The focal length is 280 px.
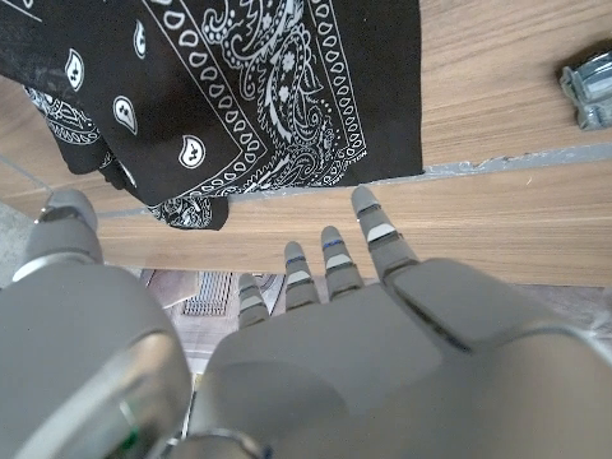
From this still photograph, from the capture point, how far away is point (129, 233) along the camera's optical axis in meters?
0.575

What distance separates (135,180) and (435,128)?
0.833ft

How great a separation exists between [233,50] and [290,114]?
0.067 m

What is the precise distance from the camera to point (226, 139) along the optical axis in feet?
0.604

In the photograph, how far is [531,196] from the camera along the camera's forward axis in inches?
13.02

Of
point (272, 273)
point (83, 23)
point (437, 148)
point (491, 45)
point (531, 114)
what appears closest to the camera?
point (83, 23)

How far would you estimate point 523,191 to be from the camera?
32.6 cm

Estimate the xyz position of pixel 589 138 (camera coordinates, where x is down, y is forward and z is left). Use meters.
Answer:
(-0.067, 0.269, -0.222)

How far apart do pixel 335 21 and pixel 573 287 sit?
0.489m

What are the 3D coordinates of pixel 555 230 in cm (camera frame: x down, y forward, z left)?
(0.1, 36.9, -27.5)

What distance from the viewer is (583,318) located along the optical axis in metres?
0.442

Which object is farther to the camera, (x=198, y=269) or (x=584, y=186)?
(x=198, y=269)

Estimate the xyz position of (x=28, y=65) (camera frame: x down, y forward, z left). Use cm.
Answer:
(-10.4, 16.9, 18.9)

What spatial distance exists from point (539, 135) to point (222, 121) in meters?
0.261

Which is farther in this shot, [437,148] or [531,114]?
[437,148]

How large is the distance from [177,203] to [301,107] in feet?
0.491

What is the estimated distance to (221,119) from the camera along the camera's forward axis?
17.5 centimetres

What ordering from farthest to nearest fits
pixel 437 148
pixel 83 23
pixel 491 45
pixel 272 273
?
pixel 272 273 → pixel 437 148 → pixel 491 45 → pixel 83 23

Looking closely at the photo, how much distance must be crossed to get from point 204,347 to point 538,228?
0.616 meters

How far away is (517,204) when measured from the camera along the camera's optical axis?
1.125ft

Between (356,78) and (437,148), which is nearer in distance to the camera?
(356,78)

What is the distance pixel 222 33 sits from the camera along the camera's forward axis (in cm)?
14.7

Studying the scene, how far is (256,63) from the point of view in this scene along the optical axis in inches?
6.76
